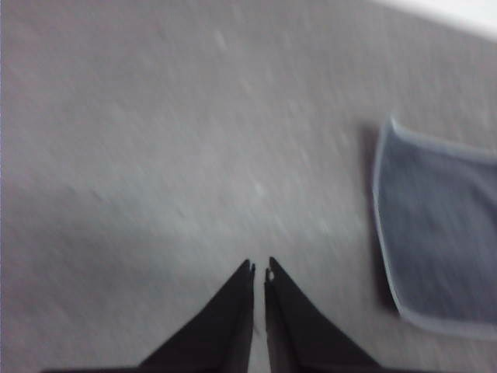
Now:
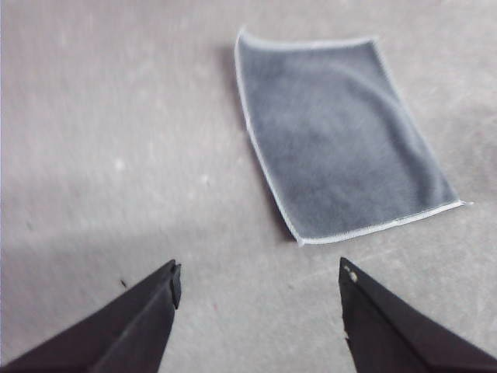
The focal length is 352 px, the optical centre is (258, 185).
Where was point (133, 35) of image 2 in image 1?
[298, 95]
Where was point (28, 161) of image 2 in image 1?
[196, 164]
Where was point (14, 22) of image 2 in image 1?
[215, 59]
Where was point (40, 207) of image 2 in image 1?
[194, 201]
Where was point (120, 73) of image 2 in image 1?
[280, 120]
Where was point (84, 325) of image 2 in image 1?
on the gripper
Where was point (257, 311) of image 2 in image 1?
hidden
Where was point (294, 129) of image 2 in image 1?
[414, 213]
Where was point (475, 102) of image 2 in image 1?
out of view
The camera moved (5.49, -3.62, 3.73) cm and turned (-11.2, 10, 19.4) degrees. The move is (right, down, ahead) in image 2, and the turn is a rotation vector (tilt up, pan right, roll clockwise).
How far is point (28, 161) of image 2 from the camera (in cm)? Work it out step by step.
Same point in image 1: (196, 164)
Lens distortion: small
Corrected for the turn = (196, 164) rotated by (11.2, -10, -19.4) degrees = (113, 126)
Shift in x = 113 - 28 = 85 px
Pixels from centre = 113 - 258 = -145 px
Depth = (focal length × move right - pixels from centre × move ahead) / shift = (352 × 5.49 - (-145) × 3.73) / 85 = (1932.48 - (-540.85)) / 85 = 2473.33 / 85 = 29.1 cm
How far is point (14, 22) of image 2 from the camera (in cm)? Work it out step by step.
Same point in image 1: (215, 59)
Lens distortion: small
Corrected for the turn = (215, 59) rotated by (11.2, -10, -19.4) degrees = (86, 3)
Shift in x = 86 - 14 = 72 px
Pixels from centre = 86 - 258 = -172 px
Depth = (focal length × move right - pixels from centre × move ahead) / shift = (352 × 5.49 - (-172) × 3.73) / 72 = (1932.48 - (-641.56)) / 72 = 2574.04 / 72 = 35.8 cm
